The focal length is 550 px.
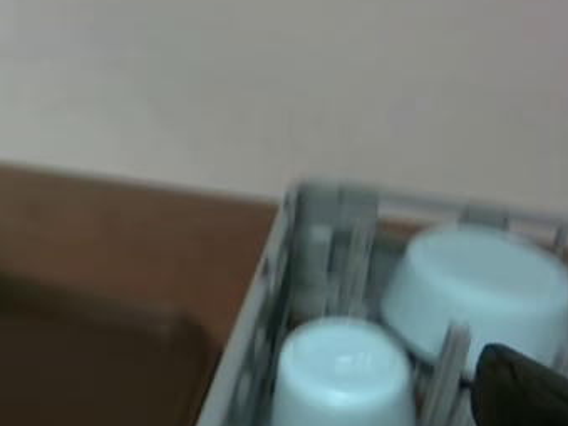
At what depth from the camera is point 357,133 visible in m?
0.604

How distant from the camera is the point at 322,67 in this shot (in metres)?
0.578

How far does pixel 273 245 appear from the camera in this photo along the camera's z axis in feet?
1.141

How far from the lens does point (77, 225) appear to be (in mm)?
537

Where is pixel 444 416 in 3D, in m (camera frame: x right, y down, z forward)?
(0.088, 0.114, 0.326)

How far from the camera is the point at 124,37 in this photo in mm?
585

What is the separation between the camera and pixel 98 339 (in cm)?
38.7

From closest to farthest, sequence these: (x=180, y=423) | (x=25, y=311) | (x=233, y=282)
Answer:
(x=180, y=423) → (x=25, y=311) → (x=233, y=282)

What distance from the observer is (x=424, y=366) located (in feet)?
1.203

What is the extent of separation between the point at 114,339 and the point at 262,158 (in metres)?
0.301

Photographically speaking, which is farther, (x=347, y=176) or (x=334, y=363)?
(x=347, y=176)

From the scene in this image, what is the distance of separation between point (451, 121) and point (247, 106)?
213 millimetres

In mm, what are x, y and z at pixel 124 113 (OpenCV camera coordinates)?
(-188, -118, 621)

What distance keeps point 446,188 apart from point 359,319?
0.240 m

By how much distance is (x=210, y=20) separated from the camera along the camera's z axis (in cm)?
56.9

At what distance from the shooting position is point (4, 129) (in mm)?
648

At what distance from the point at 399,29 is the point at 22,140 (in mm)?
464

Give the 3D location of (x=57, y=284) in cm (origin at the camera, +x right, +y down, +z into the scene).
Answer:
(-19.2, 6.1, 44.1)

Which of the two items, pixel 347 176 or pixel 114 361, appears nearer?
pixel 114 361

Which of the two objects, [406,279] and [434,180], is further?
[434,180]

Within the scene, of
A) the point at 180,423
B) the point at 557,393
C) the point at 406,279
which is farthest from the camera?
the point at 406,279

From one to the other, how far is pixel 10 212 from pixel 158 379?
0.296 metres

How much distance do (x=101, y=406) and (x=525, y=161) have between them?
0.478 m
